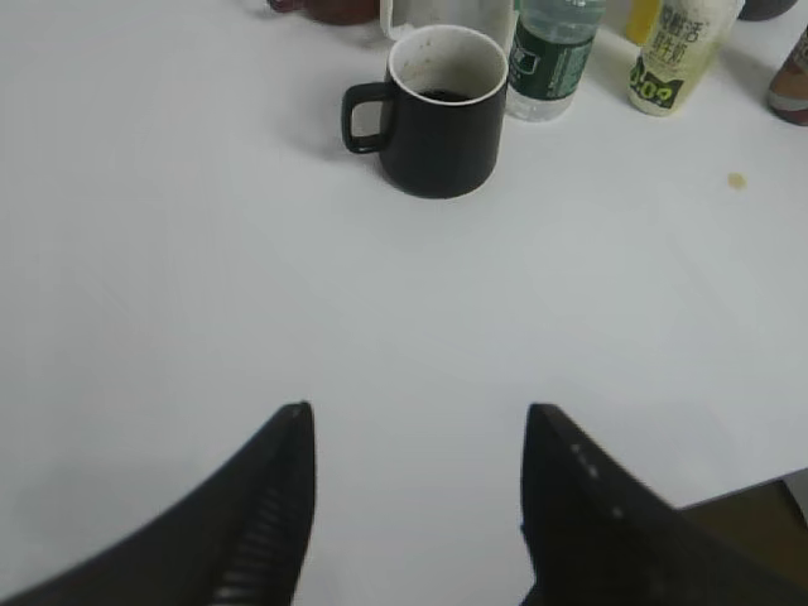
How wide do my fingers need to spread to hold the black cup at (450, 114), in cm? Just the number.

10.7

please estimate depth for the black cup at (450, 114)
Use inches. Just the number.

15.5

